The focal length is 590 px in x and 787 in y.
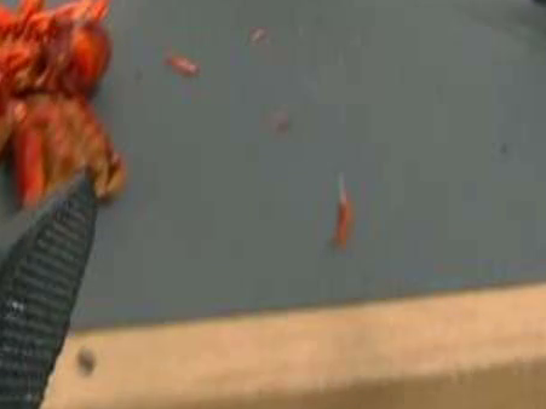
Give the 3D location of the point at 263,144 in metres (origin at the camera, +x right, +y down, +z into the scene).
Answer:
(-0.004, -0.019, 0.246)

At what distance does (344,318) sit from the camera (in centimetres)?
17.1

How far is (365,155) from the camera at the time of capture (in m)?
0.244

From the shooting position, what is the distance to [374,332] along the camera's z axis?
0.551 feet

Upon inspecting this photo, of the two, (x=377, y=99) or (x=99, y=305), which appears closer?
(x=99, y=305)

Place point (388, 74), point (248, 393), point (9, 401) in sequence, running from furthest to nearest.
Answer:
point (388, 74)
point (248, 393)
point (9, 401)

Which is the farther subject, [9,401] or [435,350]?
[435,350]

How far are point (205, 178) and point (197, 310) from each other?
0.062 m

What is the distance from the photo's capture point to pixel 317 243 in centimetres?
19.6

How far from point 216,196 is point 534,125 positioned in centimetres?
16.3

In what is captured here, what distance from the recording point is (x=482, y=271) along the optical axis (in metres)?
0.190

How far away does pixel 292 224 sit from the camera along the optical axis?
0.203 metres

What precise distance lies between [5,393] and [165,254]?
0.102 m

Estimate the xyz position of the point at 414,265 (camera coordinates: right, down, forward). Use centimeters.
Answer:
(4.6, 1.4, 19.0)

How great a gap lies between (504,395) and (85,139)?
0.465 feet

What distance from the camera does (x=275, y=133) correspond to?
0.834 feet

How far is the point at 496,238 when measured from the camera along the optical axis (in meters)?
0.204

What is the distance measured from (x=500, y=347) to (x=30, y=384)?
0.126 metres

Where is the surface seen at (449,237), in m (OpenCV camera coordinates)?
(0.061, 0.008, 0.203)

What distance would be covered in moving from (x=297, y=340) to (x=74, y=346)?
59mm

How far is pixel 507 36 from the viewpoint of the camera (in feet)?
1.262

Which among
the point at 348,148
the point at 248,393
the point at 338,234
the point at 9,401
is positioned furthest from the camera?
the point at 348,148

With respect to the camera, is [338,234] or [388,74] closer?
[338,234]
